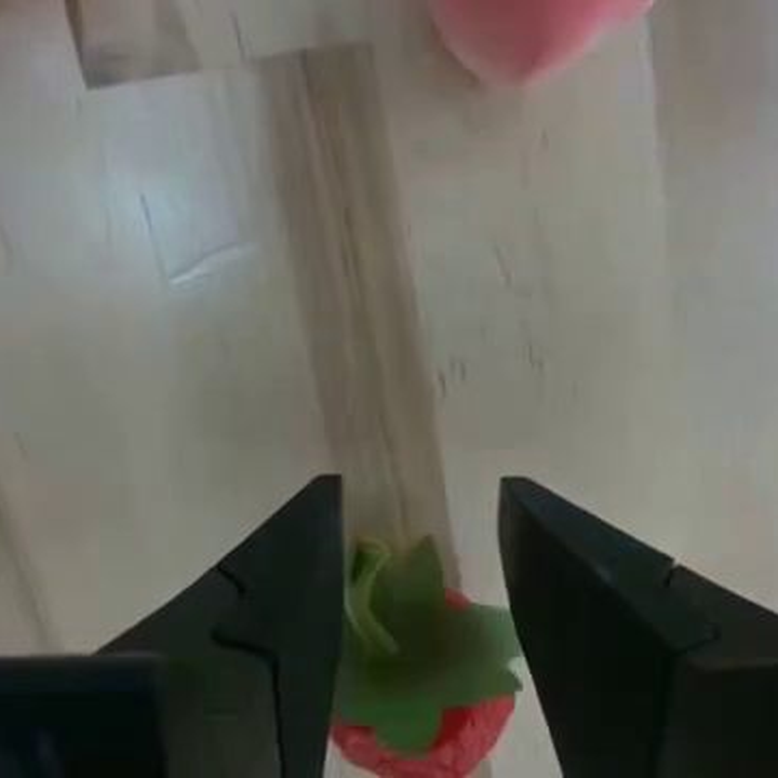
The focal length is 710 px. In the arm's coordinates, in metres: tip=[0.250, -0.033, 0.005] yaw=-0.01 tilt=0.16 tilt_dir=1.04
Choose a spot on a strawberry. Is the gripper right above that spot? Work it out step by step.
Strawberry: pixel (416, 666)
Going straight down, the gripper lands at: (424, 471)
Offset right in the picture ~ -0.002 m
Offset up in the picture ~ -0.032 m
Picture right, in the arm's axes = (cos(yaw), sin(yaw)) = (cos(-0.01), sin(-0.01)) = (1.000, -0.010)
Picture up, in the arm's axes = (-sin(yaw), cos(yaw)) = (0.010, 1.000)
Move = offset right * picture right + offset up * picture up = -0.002 * (1.000, -0.010) + (-0.032) * (0.010, 1.000) = (-0.002, -0.032) m
Target = tip + move = (0.250, -0.033) + (-0.002, -0.032) = (0.248, -0.065) m
Length of the move = sqrt((-0.002)**2 + (-0.032)**2) = 0.032 m
Lined up (within 0.02 m)? 0.032 >= 0.02, so no
